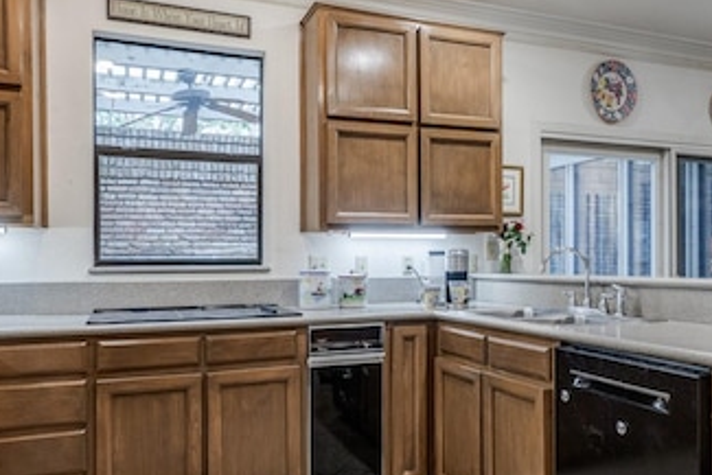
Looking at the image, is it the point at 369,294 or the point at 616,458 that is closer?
the point at 616,458

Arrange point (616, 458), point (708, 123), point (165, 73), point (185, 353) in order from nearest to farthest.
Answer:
1. point (616, 458)
2. point (185, 353)
3. point (165, 73)
4. point (708, 123)

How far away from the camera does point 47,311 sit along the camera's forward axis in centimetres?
315

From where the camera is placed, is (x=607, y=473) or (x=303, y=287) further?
(x=303, y=287)

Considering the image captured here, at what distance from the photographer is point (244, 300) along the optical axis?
137 inches

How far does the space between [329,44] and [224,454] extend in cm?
208

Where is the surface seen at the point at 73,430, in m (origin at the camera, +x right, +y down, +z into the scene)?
(-1.14, 0.78, 2.57)

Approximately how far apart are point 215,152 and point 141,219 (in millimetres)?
532

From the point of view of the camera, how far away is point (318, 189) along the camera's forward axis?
338cm

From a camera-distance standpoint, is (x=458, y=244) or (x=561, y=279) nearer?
(x=561, y=279)

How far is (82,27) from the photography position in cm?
330

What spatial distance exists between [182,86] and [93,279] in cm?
111

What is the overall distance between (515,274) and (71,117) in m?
2.55

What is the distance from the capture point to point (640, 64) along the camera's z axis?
465 cm

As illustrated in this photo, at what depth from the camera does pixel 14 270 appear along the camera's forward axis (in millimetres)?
3134

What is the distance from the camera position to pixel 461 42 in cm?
362

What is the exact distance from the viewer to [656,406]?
1823 millimetres

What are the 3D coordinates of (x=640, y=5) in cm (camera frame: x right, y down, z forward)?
(180, -145, 409)

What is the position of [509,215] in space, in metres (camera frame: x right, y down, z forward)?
(0.99, -0.13, 4.13)

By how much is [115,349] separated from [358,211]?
140 centimetres

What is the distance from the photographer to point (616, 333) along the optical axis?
7.19ft

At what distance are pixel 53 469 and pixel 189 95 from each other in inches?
77.1

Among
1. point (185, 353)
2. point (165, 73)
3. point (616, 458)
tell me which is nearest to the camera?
point (616, 458)
